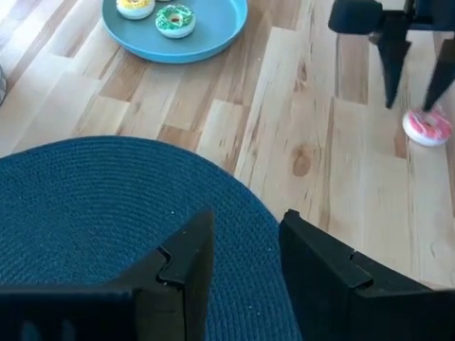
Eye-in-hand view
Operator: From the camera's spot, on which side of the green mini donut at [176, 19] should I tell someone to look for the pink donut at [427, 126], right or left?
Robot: right
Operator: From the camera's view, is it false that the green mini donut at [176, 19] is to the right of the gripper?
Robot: yes
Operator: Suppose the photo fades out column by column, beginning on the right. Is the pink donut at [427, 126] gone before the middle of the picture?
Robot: yes
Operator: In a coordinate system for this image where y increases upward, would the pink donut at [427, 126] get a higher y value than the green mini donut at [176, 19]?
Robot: no
